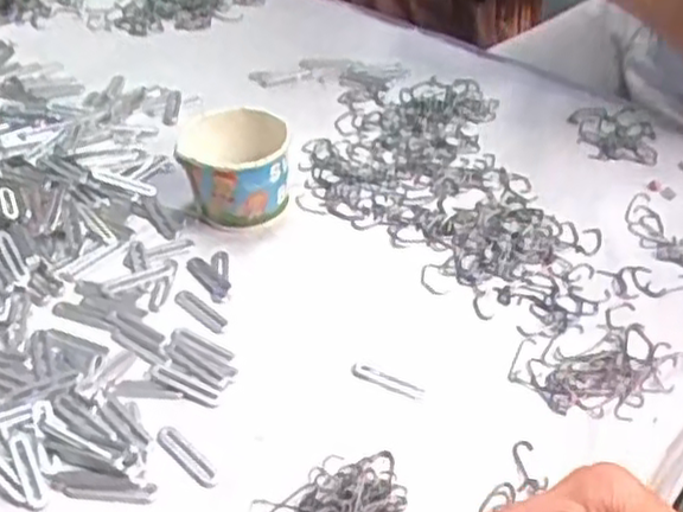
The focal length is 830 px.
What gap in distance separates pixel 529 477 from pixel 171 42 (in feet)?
2.287

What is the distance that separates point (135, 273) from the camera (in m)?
0.685

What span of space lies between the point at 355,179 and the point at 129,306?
238 millimetres

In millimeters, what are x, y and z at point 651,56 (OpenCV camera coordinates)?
(363, -234, 958)

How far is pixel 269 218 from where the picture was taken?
0.732 meters

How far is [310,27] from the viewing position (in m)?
1.033

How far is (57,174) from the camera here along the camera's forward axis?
0.761 m

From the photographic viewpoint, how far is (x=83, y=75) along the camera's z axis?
93.9 centimetres

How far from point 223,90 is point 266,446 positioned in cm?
49.8

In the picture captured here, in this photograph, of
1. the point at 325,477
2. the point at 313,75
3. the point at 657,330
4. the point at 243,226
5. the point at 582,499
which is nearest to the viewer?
the point at 582,499

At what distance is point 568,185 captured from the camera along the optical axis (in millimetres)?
752

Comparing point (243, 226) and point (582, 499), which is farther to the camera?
point (243, 226)

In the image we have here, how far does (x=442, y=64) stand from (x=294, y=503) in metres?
0.553

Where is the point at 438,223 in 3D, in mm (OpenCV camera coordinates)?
(84, -28, 722)

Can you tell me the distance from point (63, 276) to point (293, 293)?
0.188 metres

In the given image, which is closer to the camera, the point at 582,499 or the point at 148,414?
the point at 582,499

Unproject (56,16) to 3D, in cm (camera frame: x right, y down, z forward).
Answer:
(-35.5, -29.9, 105.0)

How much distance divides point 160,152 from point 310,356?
0.318 metres

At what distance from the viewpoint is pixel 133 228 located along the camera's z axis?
72.9 cm

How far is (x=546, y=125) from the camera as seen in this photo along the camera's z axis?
82.9 cm

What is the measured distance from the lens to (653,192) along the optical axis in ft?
2.497

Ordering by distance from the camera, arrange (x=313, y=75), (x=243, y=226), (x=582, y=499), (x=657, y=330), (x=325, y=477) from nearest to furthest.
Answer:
(x=582, y=499), (x=325, y=477), (x=657, y=330), (x=243, y=226), (x=313, y=75)

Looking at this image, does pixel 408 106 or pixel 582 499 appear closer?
pixel 582 499
